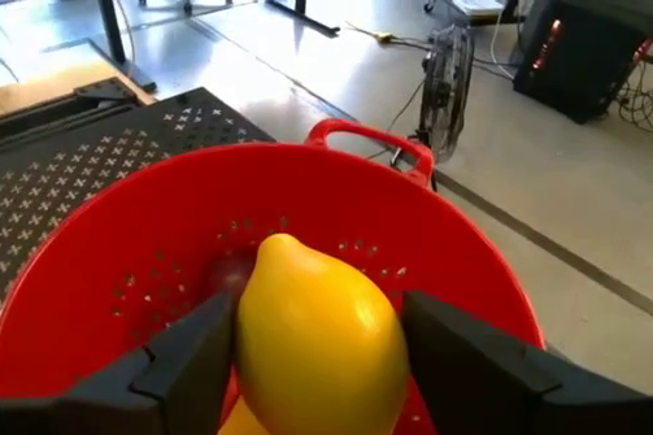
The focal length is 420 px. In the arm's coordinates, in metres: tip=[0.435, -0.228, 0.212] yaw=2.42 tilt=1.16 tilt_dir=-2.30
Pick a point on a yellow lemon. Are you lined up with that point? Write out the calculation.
Yellow lemon: at (316, 340)
Spot straight below the gripper: (325, 306)
Gap right in the picture ≈ -0.004 m
Gap up in the picture ≈ -0.017 m
Picture right, in the arm's axes = (cos(yaw), sin(yaw)) = (cos(2.42), sin(2.42)) = (-0.751, 0.661)
Picture up, in the arm's axes = (-sin(yaw), cos(yaw)) = (-0.661, -0.751)
Move = gap right · picture right + gap up · picture up = -0.004 · (-0.751, 0.661) + (-0.017) · (-0.661, -0.751) = (0.014, 0.010) m
Goal = tip + move = (0.435, -0.228) + (0.014, 0.010) = (0.449, -0.218) m
Distance to move = √(0.014² + 0.010²) = 0.017 m
Lined up (within 0.02 m)? 0.017 < 0.02, so yes
